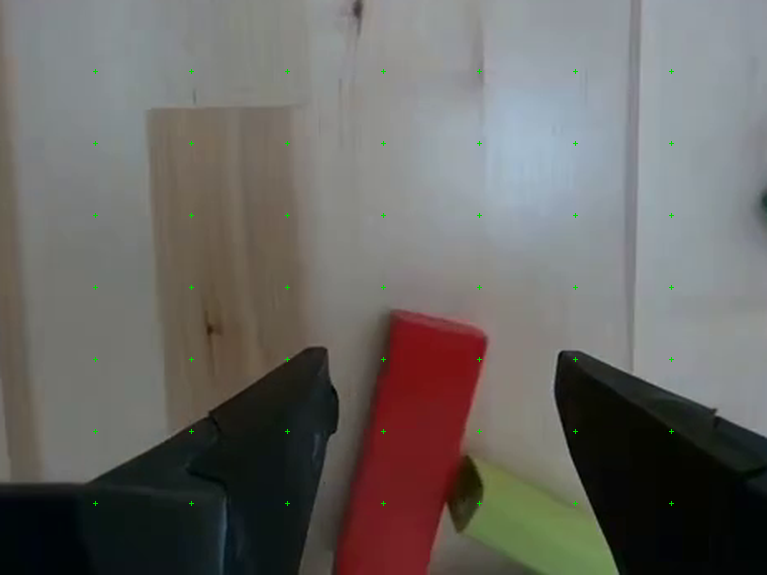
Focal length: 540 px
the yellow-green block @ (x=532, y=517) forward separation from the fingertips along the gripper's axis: 0.4in
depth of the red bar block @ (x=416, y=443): 5.5in
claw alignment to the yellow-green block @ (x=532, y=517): right: 0.9in, then down: 1.9in
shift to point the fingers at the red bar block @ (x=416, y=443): left: 0.3in, then down: 1.3in
